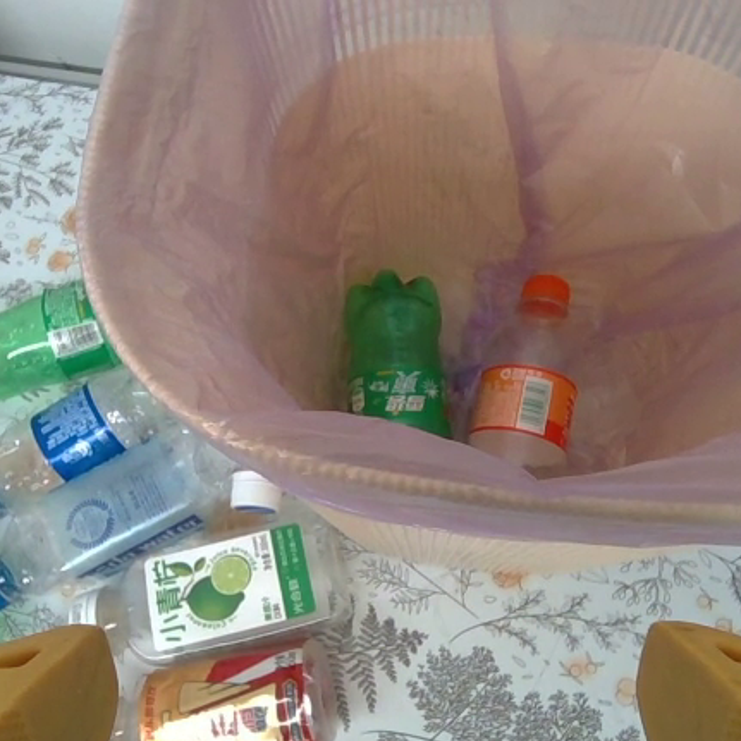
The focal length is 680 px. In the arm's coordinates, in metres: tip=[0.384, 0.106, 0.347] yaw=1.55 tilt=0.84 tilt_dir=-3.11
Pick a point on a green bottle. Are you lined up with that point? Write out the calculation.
Green bottle: pixel (398, 353)
Going straight down, the gripper lands at: (408, 675)
Error right in the image ≈ -0.001 m
Error up in the image ≈ 0.178 m
Image right, in the arm's axes = (cos(yaw), sin(yaw)) = (cos(1.55), sin(1.55)) = (0.021, 1.000)
Image up, in the arm's axes = (-sin(yaw), cos(yaw)) = (-1.000, 0.021)
Move = error right · image right + error up · image up = -0.001 · (0.021, 1.000) + 0.178 · (-1.000, 0.021) = (-0.178, 0.003) m
Target = tip + move = (0.384, 0.106) + (-0.178, 0.003) = (0.206, 0.109) m
Distance to move = √((-0.178)² + 0.003²) = 0.178 m
Lined up (within 0.02 m)? 0.178 ≥ 0.02, so no
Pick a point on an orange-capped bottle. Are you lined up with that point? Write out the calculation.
Orange-capped bottle: pixel (521, 404)
Going straight down, the gripper lands at: (408, 675)
Error right in the image ≈ 0.068 m
Error up in the image ≈ 0.141 m
Image right, in the arm's axes = (cos(yaw), sin(yaw)) = (cos(1.55), sin(1.55)) = (0.021, 1.000)
Image up, in the arm's axes = (-sin(yaw), cos(yaw)) = (-1.000, 0.021)
Move = error right · image right + error up · image up = 0.068 · (0.021, 1.000) + 0.141 · (-1.000, 0.021) = (-0.140, 0.071) m
Target = tip + move = (0.384, 0.106) + (-0.140, 0.071) = (0.244, 0.177) m
Distance to move = √((-0.140)² + 0.071²) = 0.157 m
Lined up (within 0.02 m)? 0.157 ≥ 0.02, so no
